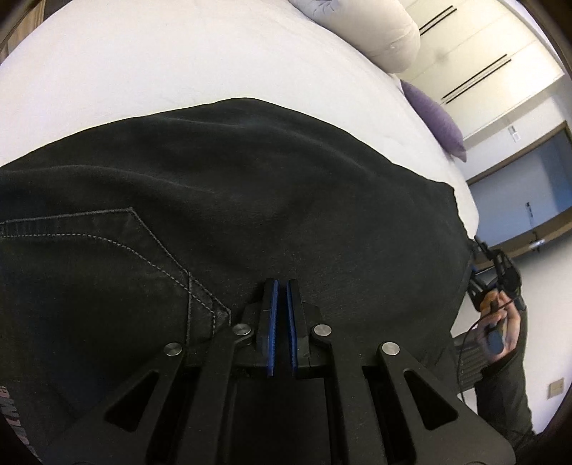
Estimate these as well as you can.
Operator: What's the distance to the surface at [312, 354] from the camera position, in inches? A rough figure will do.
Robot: 3in
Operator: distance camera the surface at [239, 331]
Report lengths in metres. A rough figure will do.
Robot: 0.08m
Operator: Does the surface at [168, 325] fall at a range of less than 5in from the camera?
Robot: Yes
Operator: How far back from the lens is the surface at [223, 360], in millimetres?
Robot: 60mm
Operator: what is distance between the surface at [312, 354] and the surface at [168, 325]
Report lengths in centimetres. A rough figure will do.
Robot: 7cm
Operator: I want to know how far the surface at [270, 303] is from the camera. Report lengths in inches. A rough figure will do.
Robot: 4in
